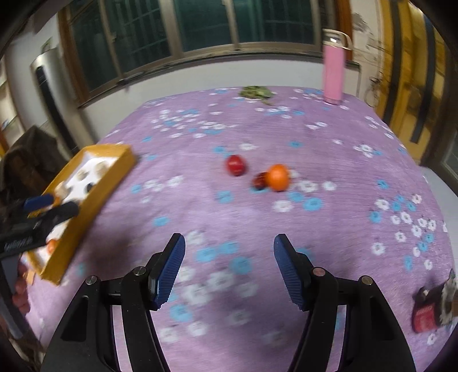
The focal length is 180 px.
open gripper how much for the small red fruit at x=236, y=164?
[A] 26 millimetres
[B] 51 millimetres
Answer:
[A]
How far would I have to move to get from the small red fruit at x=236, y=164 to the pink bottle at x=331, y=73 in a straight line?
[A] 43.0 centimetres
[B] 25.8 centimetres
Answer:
[A]
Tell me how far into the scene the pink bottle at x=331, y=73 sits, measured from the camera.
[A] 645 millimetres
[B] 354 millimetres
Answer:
[B]
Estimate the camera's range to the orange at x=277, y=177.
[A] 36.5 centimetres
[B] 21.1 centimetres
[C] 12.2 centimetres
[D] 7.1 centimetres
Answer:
[B]
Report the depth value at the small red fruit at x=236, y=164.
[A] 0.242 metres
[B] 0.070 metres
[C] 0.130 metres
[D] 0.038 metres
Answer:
[A]
